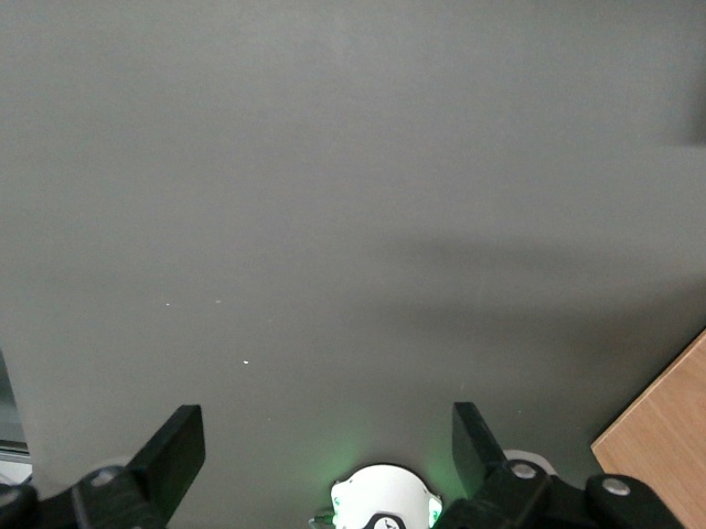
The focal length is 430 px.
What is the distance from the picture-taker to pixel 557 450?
0.67 m

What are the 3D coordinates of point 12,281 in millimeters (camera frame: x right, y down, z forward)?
(-540, 18, 668)

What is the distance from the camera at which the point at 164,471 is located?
11.9cm

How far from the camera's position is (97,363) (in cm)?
70.5

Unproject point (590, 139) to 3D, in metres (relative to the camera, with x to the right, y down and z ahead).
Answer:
(0.281, -0.157, 0.509)

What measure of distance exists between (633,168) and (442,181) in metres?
0.23

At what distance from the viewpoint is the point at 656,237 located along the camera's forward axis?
540mm

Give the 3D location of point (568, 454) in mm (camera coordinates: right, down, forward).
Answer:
(333, 289, 666)

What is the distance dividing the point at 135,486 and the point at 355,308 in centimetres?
52.1

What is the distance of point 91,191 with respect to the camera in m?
0.60

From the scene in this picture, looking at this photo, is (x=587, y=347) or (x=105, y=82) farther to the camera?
(x=587, y=347)

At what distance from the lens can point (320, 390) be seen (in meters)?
0.68

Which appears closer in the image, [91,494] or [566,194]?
[91,494]

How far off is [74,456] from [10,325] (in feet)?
0.89

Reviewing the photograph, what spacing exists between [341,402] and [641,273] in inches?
18.25

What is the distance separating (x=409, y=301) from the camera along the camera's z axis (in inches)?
23.89

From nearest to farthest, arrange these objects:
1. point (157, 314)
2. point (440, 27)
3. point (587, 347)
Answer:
point (440, 27) < point (587, 347) < point (157, 314)

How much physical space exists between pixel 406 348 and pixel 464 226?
0.656ft

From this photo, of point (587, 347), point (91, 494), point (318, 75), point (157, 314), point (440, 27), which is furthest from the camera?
point (157, 314)

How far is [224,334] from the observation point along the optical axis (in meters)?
0.66

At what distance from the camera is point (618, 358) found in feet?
1.98

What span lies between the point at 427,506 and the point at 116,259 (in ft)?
2.04

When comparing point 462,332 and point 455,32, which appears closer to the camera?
point 455,32
